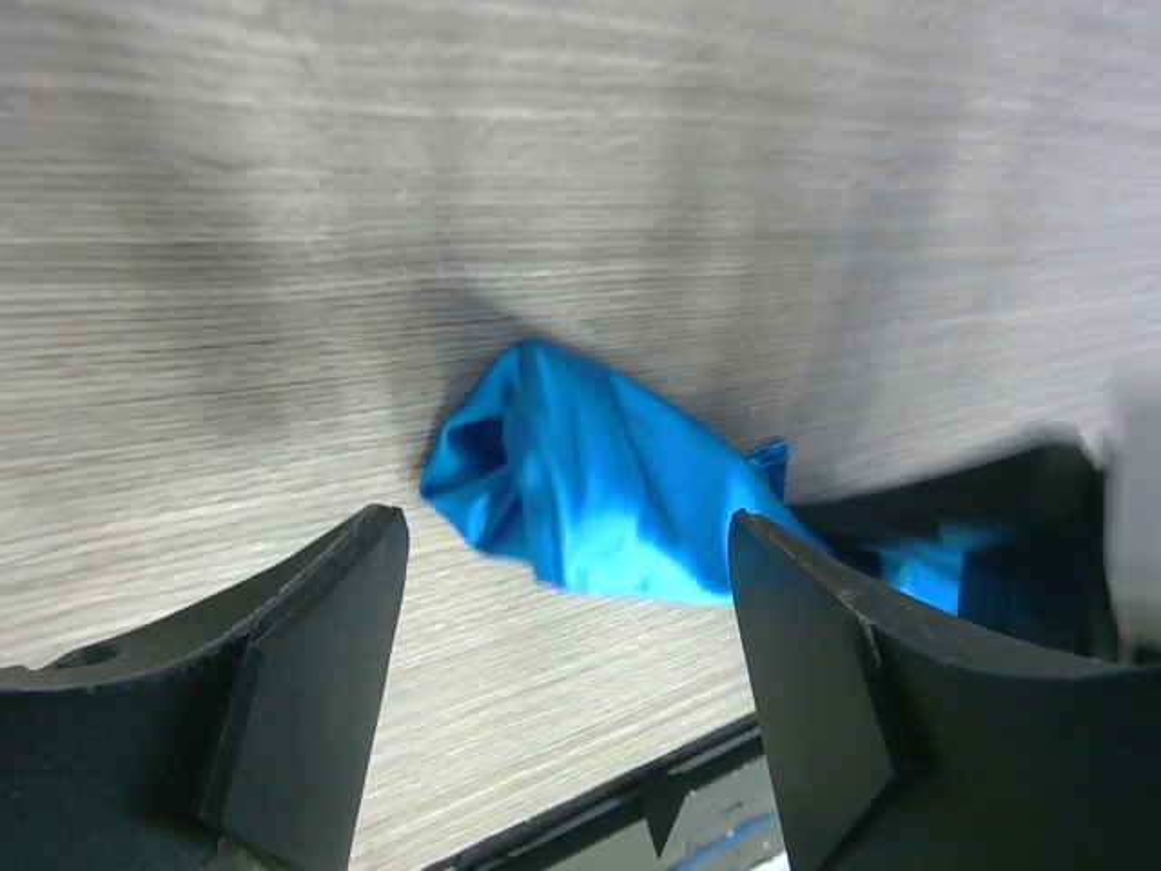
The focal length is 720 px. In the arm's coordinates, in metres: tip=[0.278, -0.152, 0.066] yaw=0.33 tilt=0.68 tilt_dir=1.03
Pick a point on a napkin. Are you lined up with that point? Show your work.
Napkin: at (581, 483)
Spot straight below the gripper: (519, 483)
Offset right in the picture ≈ 0.014 m
Offset up in the picture ≈ -0.002 m
Picture right, in the arm's axes = (cos(yaw), sin(yaw)) = (cos(0.33), sin(0.33)) = (0.946, 0.324)
Picture up, in the arm's axes = (-sin(yaw), cos(yaw)) = (-0.324, 0.946)
Move = offset right * picture right + offset up * picture up = 0.014 * (0.946, 0.324) + (-0.002) * (-0.324, 0.946) = (0.014, 0.003) m
Goal = tip + move = (0.278, -0.152) + (0.014, 0.003) = (0.292, -0.149) m
Length of the move = sqrt(0.014^2 + 0.003^2) = 0.014 m
Lined up (within 0.02 m)? 0.014 < 0.02, so yes
